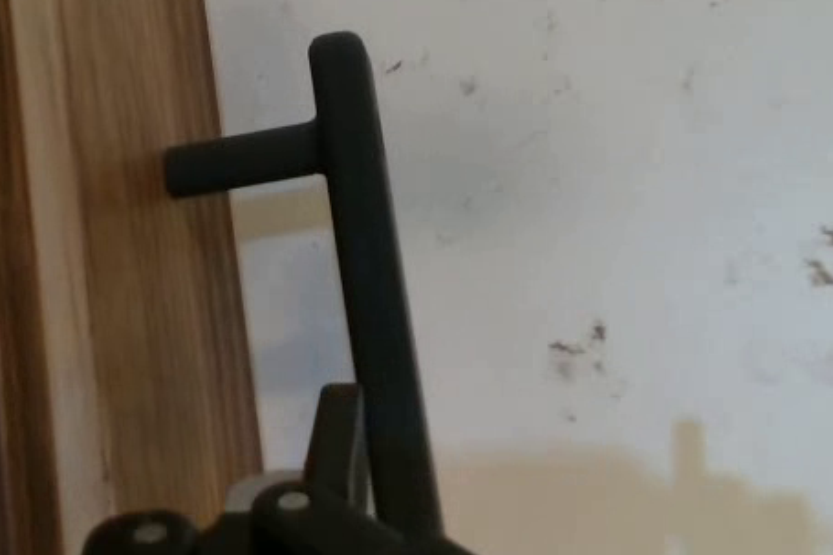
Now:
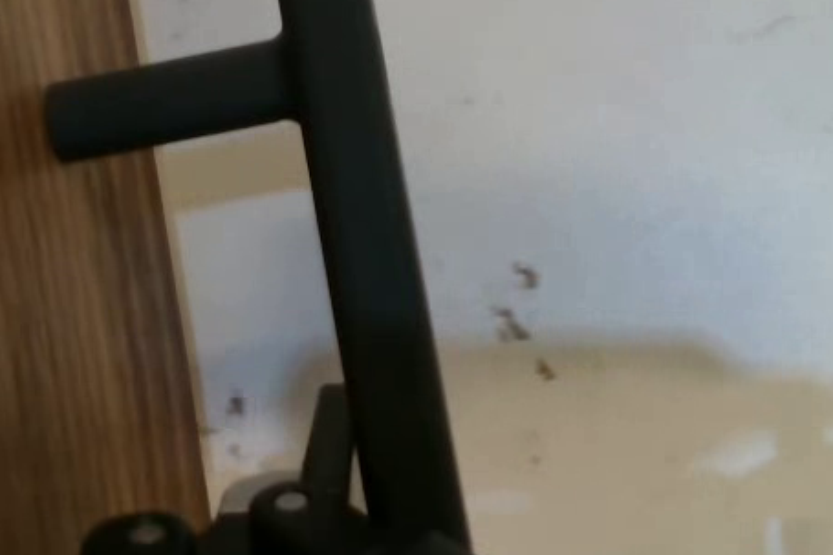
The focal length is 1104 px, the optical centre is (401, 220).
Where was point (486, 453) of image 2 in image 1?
[799, 370]
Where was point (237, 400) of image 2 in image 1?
[597, 328]
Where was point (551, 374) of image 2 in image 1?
out of view
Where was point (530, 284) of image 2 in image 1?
out of view
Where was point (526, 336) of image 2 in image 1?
[830, 281]
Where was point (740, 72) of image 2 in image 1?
out of view
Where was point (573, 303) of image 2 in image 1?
out of view
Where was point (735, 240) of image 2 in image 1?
out of view
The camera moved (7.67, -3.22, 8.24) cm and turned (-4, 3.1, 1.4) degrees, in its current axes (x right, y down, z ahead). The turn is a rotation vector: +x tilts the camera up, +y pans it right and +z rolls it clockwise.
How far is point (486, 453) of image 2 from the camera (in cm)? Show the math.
In image 1: (799, 370)
Lens distortion: small
With the camera's turn undone = (799, 370) rotated by (4, -3.1, -1.4) degrees = (733, 281)
Parallax in x = 733 - 486 = 247 px
Pixels from centre = 733 - 401 = 332 px
Depth = (focal length × move right - pixels from centre × move ahead) / parallax = (1104 × 7.67 - 332 × 8.24) / 247 = (8467.68 - 2735.68) / 247 = 5732 / 247 = 23.2 cm
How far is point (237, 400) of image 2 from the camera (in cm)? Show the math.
In image 1: (597, 328)
Lens distortion: small
With the camera's turn undone = (597, 328) rotated by (4, -3.1, -1.4) degrees = (537, 246)
Parallax in x = 537 - 237 = 300 px
Pixels from centre = 537 - 401 = 136 px
Depth = (focal length × move right - pixels from centre × move ahead) / parallax = (1104 × 7.67 - 136 × 8.24) / 300 = (8467.68 - 1120.64) / 300 = 7347.04 / 300 = 24.5 cm
